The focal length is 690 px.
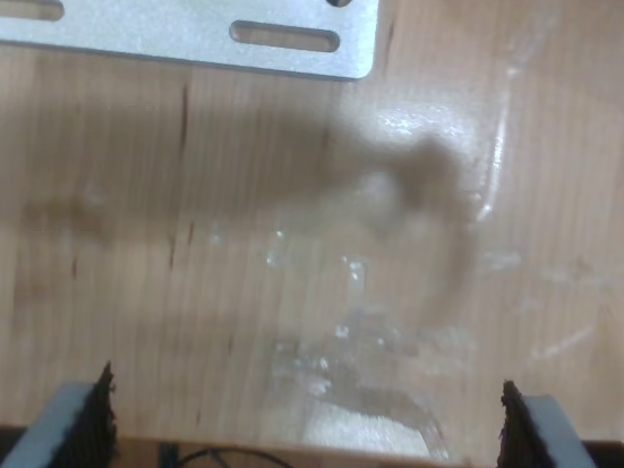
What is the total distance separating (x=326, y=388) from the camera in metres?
0.213

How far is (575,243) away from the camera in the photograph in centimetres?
21.3

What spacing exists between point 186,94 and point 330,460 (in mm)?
120

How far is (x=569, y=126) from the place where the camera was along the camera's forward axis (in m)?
0.208

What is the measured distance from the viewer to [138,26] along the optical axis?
19.1cm

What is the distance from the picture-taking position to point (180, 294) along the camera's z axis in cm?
20.6

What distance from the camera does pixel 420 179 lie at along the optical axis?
0.679 ft

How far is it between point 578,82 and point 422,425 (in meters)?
0.115

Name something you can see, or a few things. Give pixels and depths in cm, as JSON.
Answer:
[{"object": "slotted aluminium plate", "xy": [167, 11], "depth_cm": 19.1}]

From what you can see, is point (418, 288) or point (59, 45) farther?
point (418, 288)

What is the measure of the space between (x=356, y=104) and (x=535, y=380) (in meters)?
0.103

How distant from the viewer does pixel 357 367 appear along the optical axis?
8.40 inches

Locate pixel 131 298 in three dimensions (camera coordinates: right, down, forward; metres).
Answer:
(-0.053, 0.019, 0.205)

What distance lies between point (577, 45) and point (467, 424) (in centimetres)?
12.0

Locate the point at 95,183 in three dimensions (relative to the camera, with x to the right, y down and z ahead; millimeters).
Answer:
(-62, -15, 200)

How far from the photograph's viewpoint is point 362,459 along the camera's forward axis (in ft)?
0.715
